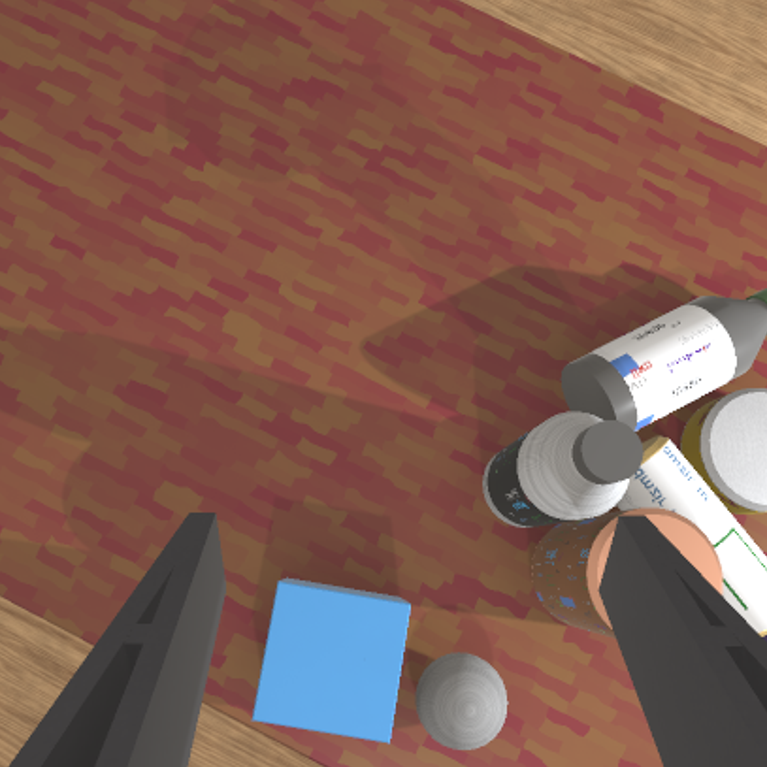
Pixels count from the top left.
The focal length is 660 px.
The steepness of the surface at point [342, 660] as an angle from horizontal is 0 deg.
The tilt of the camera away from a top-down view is 16 deg.
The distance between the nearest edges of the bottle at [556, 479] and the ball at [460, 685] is 9.0 centimeters.
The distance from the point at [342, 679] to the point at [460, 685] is 7.3 centimeters.
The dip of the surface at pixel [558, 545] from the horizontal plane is 90 deg.
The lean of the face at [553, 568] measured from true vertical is 0 deg.
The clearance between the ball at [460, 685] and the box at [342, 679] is 1.7 centimeters.
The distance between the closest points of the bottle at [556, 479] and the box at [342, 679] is 8.7 centimeters.
